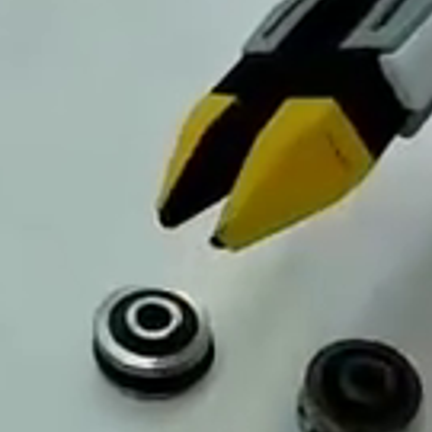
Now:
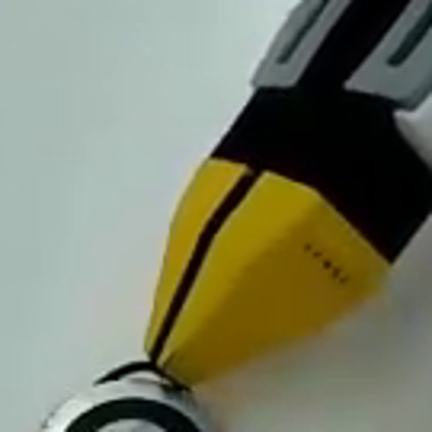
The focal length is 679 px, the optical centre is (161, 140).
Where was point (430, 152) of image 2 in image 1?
moved
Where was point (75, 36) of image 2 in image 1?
[132, 94]
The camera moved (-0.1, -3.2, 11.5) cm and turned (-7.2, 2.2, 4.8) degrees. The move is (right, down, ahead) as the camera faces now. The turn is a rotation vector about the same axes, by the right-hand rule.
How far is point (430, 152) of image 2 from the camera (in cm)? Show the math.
Same point in image 1: it moved, so can't triangulate
Estimated depth ~ 11.9 cm
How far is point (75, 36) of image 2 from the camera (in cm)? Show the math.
Same point in image 1: (132, 94)
Lens distortion: small
With the camera's turn undone = (132, 94) rotated by (7.2, -2.2, -4.8) degrees = (98, 11)
Parallax in y = 11 - 36 = -25 px
Pixels from centre = 11 - 140 = -129 px
Depth = (focal length * move down - pixels from centre * move ahead) / parallax = (679 * (-3.2) - (-129) * 11.5) / (-25) = (-2172.8 - (-1483.5)) / (-25) = -689.3 / (-25) = 27.6 cm
